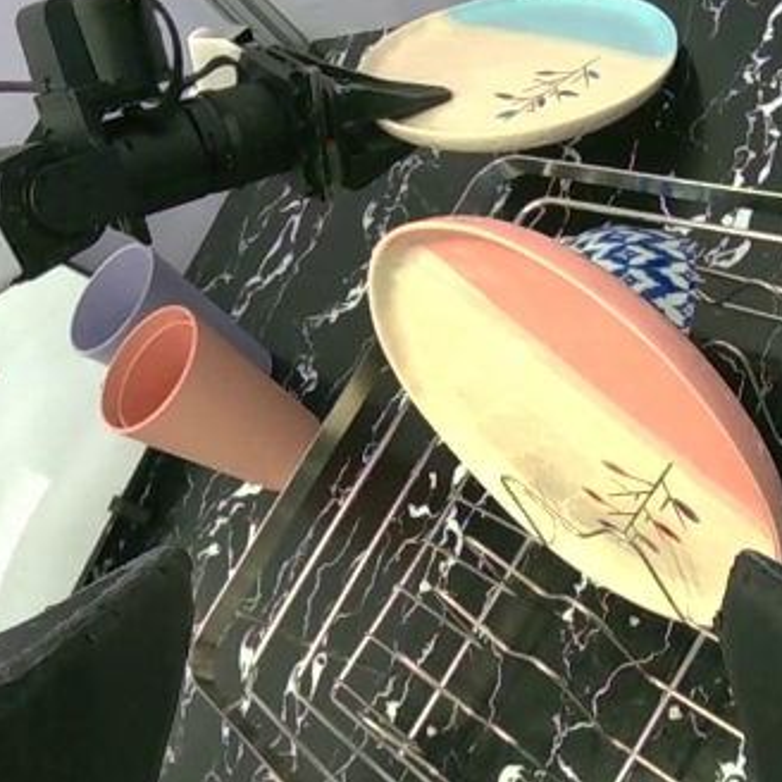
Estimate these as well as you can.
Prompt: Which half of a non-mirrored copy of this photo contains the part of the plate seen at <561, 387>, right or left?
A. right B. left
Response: A

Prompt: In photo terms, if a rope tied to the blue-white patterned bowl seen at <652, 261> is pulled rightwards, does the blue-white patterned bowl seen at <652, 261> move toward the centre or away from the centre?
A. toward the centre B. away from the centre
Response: B

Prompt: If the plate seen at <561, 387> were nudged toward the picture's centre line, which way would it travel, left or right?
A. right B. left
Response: B

